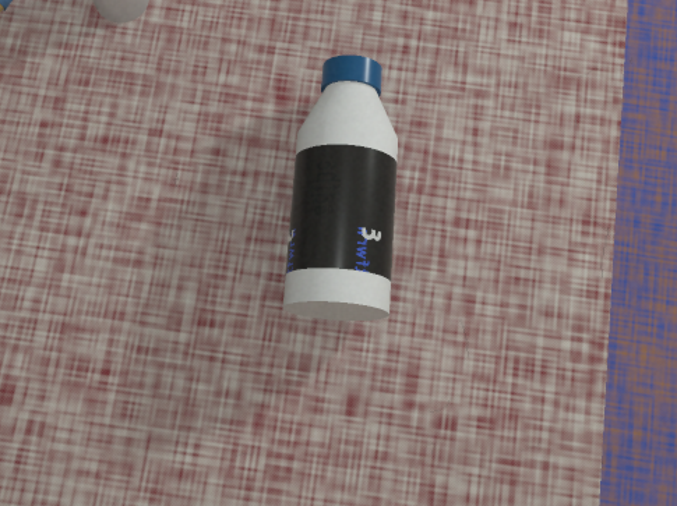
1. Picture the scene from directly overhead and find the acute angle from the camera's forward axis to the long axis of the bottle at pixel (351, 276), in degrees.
1 degree
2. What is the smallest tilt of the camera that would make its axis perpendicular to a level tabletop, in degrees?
14 degrees
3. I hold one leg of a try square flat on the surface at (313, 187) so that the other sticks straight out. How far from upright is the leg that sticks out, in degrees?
36 degrees
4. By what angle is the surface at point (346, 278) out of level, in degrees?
9 degrees
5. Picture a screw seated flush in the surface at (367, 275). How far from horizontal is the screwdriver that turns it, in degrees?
57 degrees
